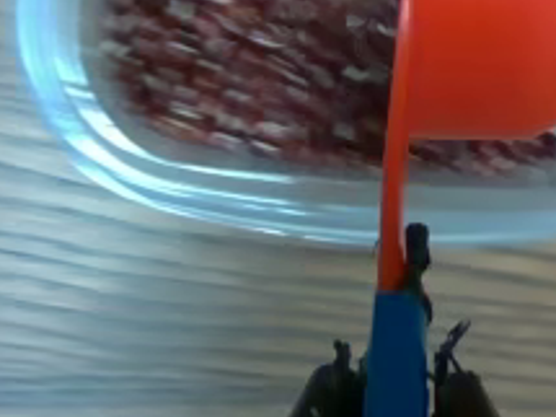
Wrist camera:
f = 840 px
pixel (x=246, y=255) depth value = 259 millimeters
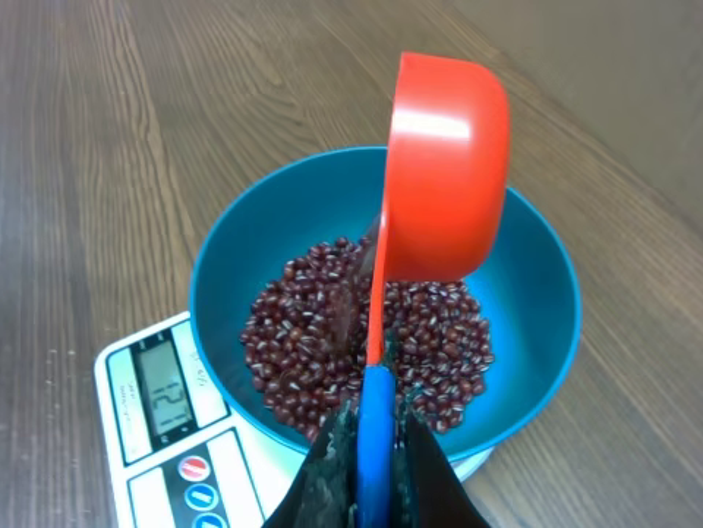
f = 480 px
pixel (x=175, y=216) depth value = 369 millimeters
